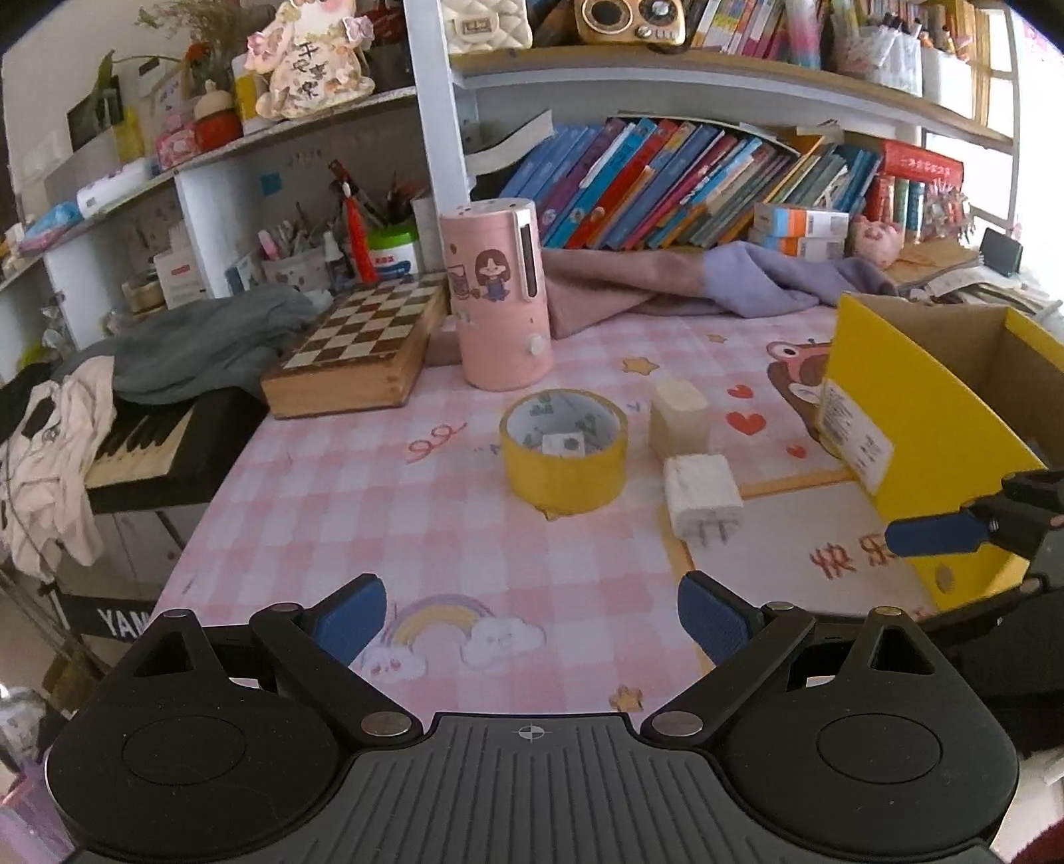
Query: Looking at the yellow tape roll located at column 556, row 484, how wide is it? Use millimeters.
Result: Around 82 mm.
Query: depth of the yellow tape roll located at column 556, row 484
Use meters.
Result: Around 0.316 m.
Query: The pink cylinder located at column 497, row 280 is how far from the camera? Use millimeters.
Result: Around 393 mm.
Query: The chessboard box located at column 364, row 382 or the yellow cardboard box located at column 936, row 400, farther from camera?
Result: The chessboard box.
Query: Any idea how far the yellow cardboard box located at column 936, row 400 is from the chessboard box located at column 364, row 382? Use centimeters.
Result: Around 45.1 cm.
